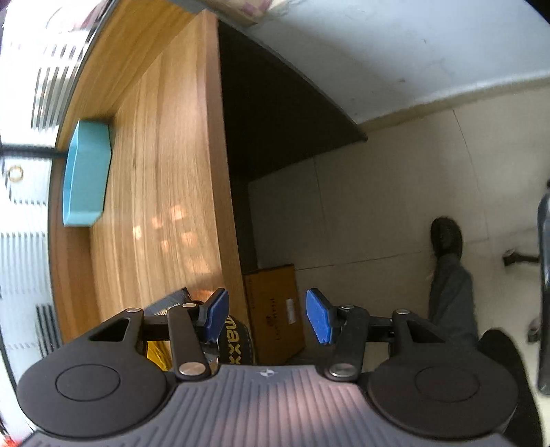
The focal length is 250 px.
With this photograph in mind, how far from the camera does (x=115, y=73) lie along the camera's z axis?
367 mm

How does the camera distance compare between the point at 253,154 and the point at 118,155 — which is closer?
the point at 118,155

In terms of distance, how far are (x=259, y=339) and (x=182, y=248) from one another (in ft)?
2.241

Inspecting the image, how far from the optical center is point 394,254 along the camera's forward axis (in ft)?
2.543

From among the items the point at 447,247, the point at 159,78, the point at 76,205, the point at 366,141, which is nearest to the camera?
the point at 159,78

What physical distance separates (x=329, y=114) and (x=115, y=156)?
1.877 feet

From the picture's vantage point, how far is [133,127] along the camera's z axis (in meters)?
0.402

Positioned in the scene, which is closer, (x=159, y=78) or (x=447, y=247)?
(x=159, y=78)

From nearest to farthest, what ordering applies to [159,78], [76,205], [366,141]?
[159,78] → [76,205] → [366,141]

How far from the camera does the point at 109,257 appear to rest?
49.1cm

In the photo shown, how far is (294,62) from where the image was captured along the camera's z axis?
0.467 m

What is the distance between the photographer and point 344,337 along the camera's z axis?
7.1cm

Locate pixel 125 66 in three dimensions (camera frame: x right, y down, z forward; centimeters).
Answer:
(-26.9, -32.3, 36.2)

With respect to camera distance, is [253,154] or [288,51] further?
[253,154]

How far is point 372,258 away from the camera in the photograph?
0.831 m

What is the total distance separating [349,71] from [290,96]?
0.532ft

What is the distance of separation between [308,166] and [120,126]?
2.396 feet

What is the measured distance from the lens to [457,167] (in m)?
0.615

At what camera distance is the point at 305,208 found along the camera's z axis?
1.013 metres

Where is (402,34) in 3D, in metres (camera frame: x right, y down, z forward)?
(0.288, -0.419, 0.357)

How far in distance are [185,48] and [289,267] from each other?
851mm

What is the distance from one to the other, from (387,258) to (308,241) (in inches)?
12.90

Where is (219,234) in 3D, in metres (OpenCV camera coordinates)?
(-0.043, 0.000, 0.240)
